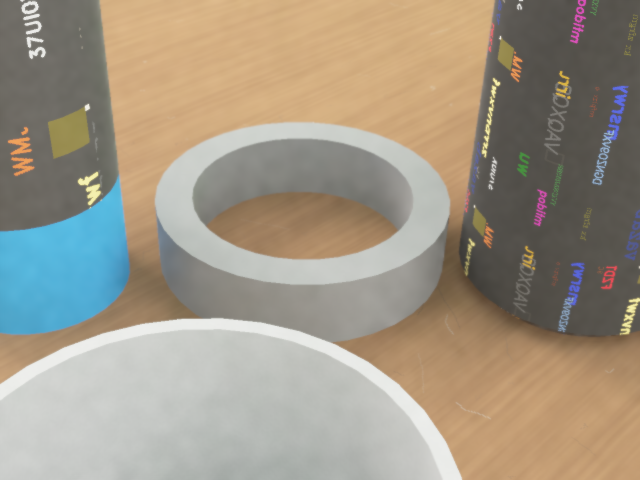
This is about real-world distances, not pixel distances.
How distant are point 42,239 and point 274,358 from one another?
0.13 metres

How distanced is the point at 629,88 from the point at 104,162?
0.15 m

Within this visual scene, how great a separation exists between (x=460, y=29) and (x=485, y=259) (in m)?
0.23

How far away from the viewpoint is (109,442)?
0.584 ft

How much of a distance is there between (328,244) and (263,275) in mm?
59

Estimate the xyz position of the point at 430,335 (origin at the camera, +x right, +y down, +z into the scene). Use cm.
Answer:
(3.6, 3.1, 30.0)

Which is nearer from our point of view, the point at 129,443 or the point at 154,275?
the point at 129,443

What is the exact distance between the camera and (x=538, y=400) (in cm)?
27.8

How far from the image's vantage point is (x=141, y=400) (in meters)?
0.18

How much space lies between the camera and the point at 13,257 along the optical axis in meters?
0.28

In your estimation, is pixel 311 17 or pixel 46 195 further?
pixel 311 17

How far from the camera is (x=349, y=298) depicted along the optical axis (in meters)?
0.29

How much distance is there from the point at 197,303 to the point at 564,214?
0.12 metres

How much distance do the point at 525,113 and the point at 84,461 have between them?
0.16 m

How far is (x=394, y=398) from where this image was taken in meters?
0.16

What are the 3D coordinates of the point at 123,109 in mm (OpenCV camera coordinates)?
(-88, -58, 417)

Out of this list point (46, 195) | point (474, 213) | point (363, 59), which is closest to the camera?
point (46, 195)

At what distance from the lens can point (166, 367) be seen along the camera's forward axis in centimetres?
17.6

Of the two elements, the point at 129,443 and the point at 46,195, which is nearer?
the point at 129,443

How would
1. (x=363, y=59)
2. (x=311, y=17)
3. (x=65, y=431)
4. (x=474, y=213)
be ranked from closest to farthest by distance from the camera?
(x=65, y=431) → (x=474, y=213) → (x=363, y=59) → (x=311, y=17)

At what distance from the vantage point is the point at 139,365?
0.17 metres

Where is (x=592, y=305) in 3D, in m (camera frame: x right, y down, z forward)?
(0.084, 0.020, 0.286)

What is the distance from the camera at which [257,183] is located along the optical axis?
0.36 meters
